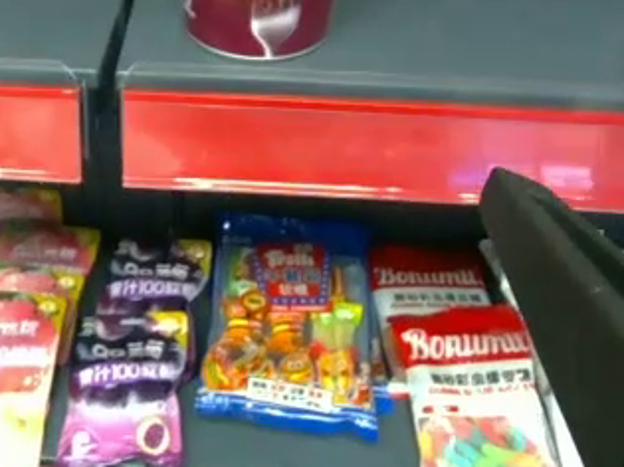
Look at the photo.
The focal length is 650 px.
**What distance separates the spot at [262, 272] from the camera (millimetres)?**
About 656 mm

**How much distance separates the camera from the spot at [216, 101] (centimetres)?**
About 25.5 cm

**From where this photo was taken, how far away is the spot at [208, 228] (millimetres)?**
About 711 mm

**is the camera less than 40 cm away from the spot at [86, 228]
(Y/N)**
N

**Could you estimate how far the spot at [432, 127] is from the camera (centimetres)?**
About 26.8 cm

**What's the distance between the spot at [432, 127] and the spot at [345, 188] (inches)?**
About 1.6 in

